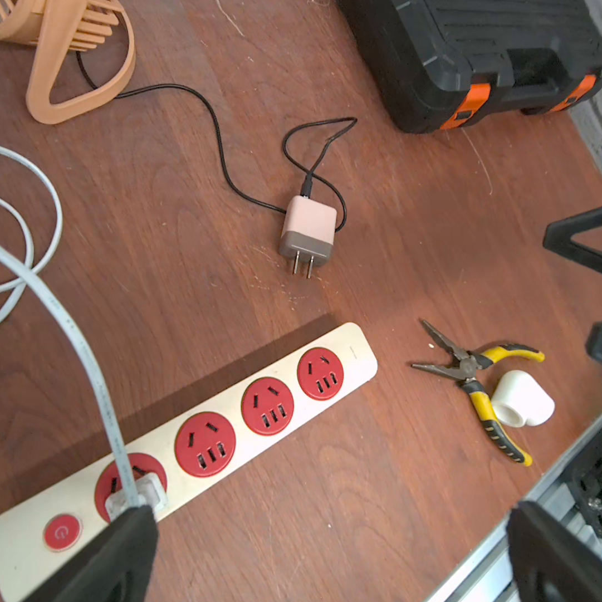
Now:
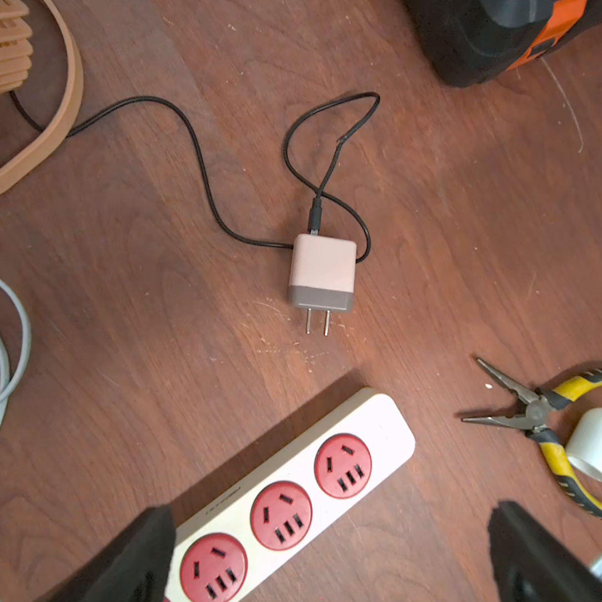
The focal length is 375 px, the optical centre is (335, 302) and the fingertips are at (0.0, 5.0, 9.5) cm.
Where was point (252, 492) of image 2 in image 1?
[244, 381]
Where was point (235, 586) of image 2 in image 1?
[223, 461]
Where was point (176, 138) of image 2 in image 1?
[201, 119]
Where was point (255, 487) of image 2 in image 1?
[247, 378]
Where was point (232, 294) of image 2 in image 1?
[234, 238]
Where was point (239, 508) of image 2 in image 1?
[232, 393]
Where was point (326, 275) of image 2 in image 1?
[314, 229]
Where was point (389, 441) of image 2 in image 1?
[358, 361]
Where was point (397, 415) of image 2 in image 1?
[364, 340]
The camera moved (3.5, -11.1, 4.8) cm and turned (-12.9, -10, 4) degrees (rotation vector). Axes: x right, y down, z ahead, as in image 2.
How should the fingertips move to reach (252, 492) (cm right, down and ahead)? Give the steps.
Same point in image 1: (244, 381)
Lens distortion: small
Without the rotation = (244, 381) rotated by (12.9, 10, -4) degrees = (315, 298)
Disparity in y = 298 - 492 = -194 px
Pixels from centre = 298 - 302 = -4 px
Depth = (focal length × move down - pixels from centre × move ahead) / disparity = (375 × (-11.1) - (-4) × 4.8) / (-194) = (-4162.5 - (-19.2)) / (-194) = -4143.3 / (-194) = 21.4 cm
Right of the camera ≈ -4.7 cm
Down from the camera ≈ 10.1 cm
From the fingertips = (right, down, depth) - fingertips = (-4.7, 10.1, 21.4) - (0.0, 5.0, 9.5) = (-4.7, 5.1, 11.9) cm
Is that point where the fingertips would close? no
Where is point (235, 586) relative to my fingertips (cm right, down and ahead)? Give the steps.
Same point in image 1: (223, 461)
Lens distortion: small
Without the rotation = (223, 461) rotated by (12.9, 10, -4) degrees = (304, 370)
Disparity in y = 370 - 586 = -216 px
Pixels from centre = 370 - 302 = 68 px
Depth = (focal length × move down - pixels from centre × move ahead) / disparity = (375 × (-11.1) - 68 × 4.8) / (-216) = (-4162.5 - 326.4) / (-216) = -4488.9 / (-216) = 20.8 cm
Right of the camera ≈ -5.6 cm
Down from the camera ≈ 14.8 cm
From the fingertips = (right, down, depth) - fingertips = (-5.6, 14.8, 20.8) - (0.0, 5.0, 9.5) = (-5.6, 9.8, 11.3) cm
Is that point where the fingertips would close? no
